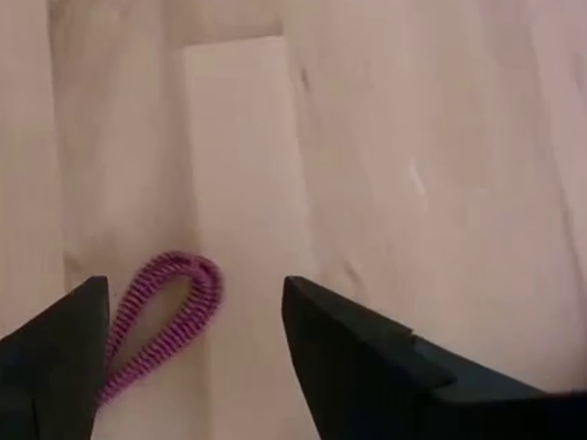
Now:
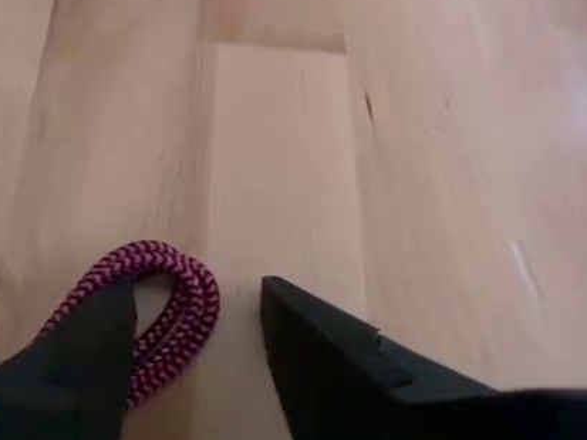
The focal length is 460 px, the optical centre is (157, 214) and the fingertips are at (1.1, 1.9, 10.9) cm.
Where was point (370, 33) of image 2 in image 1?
[302, 12]
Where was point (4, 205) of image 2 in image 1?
[58, 212]
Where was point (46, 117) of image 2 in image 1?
[67, 137]
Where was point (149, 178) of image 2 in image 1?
[150, 174]
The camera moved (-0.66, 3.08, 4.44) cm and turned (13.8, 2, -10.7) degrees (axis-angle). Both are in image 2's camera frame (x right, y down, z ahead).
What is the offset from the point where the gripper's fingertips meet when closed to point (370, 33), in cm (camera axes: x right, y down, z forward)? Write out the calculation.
Match in image 1: (302, 12)
Lens distortion: small
Corrected for the turn = (302, 12) rotated by (-13.8, -2, 10.7) degrees = (298, 160)
Disparity in y = 160 - 33 = 127 px
Pixels from centre = 160 - 214 = -54 px
Depth = (focal length · move down - pixels from centre · move ahead) / disparity = (460 · 3.08 - (-54) · 4.44) / 127 = (1416.8 - (-239.76)) / 127 = 1656.56 / 127 = 13.0 cm
Right of the camera = (x - centre x) · depth / focal length = (370 - 157) · 13.0 / 460 = 6.0 cm
Down from the camera = (y - centre y) · depth / focal length = (33 - 214) · 13.0 / 460 = -5.1 cm
From the fingertips = (right, down, depth) - fingertips = (6.0, -5.1, 13.0) - (1.1, 1.9, 10.9) = (4.9, -7.0, 2.1) cm
Would closing now pinch that exact spot? no
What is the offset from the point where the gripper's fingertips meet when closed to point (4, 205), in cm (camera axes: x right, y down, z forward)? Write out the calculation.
Match in image 1: (58, 212)
Lens distortion: small
Corrected for the turn = (58, 212) rotated by (-13.8, -2, 10.7) degrees = (30, 304)
Disparity in y = 304 - 205 = 99 px
Pixels from centre = 304 - 214 = 90 px
Depth = (focal length · move down - pixels from centre · move ahead) / disparity = (460 · 3.08 - 90 · 4.44) / 99 = (1416.8 - 399.6) / 99 = 1017.2 / 99 = 10.3 cm
Right of the camera = (x - centre x) · depth / focal length = (4 - 157) · 10.3 / 460 = -3.4 cm
Down from the camera = (y - centre y) · depth / focal length = (205 - 214) · 10.3 / 460 = -0.2 cm
From the fingertips = (right, down, depth) - fingertips = (-3.4, -0.2, 10.3) - (1.1, 1.9, 10.9) = (-4.5, -2.1, -0.6) cm
Would closing now pinch that exact spot? no
